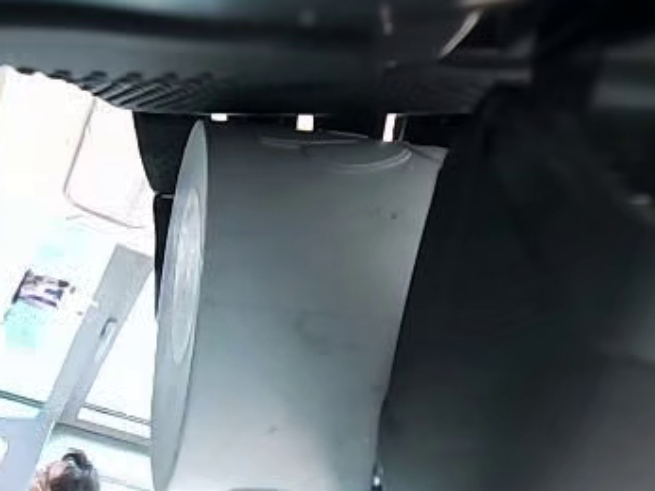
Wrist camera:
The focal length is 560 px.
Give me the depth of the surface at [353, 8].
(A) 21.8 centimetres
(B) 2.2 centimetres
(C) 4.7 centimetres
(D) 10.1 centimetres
C
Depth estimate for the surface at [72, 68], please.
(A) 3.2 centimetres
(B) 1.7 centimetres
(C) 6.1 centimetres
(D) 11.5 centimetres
C
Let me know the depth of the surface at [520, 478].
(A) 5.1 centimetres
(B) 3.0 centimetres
A
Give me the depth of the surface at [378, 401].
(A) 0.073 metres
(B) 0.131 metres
A
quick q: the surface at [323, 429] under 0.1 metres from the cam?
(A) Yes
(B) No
A
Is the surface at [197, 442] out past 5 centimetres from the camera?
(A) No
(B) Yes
B
